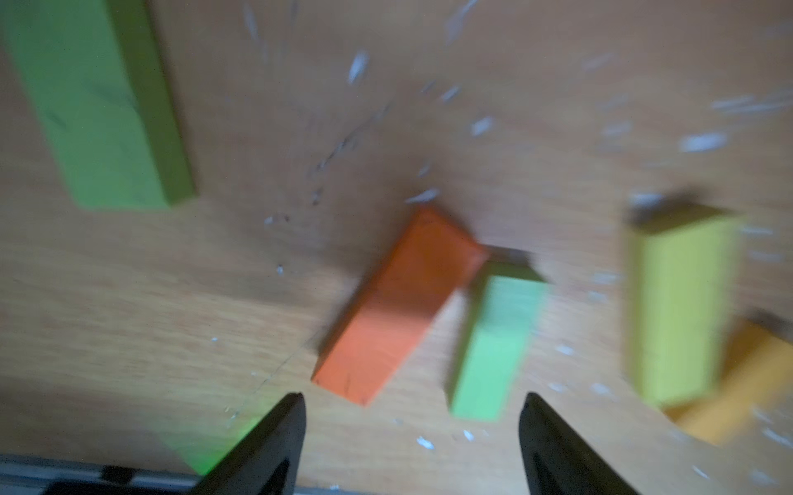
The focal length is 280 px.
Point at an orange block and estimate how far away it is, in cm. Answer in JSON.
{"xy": [436, 258], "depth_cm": 10.3}
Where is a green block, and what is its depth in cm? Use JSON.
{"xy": [510, 289], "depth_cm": 10.8}
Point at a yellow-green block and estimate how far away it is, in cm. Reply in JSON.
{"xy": [681, 258], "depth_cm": 10.5}
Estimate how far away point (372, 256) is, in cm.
11.5
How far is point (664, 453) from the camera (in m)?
0.17
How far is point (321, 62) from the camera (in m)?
0.09
